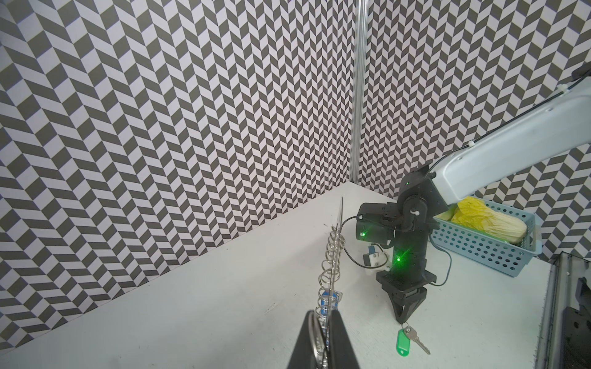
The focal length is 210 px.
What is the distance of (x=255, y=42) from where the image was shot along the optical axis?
500mm

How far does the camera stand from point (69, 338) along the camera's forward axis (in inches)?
16.38

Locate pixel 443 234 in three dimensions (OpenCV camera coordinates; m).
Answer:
(0.349, 0.090, 0.561)

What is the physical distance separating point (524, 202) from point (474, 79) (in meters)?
0.341

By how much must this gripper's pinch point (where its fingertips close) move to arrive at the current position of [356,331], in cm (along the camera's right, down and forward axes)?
(8.2, 19.4, 31.2)

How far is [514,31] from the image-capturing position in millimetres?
475

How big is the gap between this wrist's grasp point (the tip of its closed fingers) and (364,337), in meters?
0.375

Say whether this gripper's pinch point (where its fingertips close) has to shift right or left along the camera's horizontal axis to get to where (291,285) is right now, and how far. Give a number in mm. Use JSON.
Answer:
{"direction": "left", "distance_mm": 55}

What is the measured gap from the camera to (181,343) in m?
0.397

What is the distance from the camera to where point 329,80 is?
69.0 centimetres

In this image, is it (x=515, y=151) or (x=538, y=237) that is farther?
(x=538, y=237)

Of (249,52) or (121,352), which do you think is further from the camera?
(249,52)

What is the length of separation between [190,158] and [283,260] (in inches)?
13.05

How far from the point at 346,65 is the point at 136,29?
0.574 metres

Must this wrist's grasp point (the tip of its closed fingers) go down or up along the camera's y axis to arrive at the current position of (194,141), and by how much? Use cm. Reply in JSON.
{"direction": "up", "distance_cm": 17.5}

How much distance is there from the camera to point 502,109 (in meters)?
0.540

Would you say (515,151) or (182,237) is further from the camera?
(182,237)

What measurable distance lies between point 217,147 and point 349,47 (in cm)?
54.3

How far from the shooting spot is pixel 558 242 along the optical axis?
536 millimetres

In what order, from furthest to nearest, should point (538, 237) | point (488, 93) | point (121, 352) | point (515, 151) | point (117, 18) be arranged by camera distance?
point (488, 93) > point (538, 237) > point (121, 352) > point (117, 18) > point (515, 151)

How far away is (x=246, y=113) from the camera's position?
54.2 cm

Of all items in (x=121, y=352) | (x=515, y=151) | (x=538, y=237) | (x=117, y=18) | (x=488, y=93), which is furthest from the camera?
(x=488, y=93)

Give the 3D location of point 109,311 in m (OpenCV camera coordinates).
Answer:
(-0.458, 0.235, 0.460)

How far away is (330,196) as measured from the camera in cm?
83.8

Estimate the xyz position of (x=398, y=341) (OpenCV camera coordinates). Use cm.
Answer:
(15.9, 25.3, 39.1)

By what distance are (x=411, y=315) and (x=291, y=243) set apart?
1.125ft

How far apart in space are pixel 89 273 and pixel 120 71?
38.9 cm
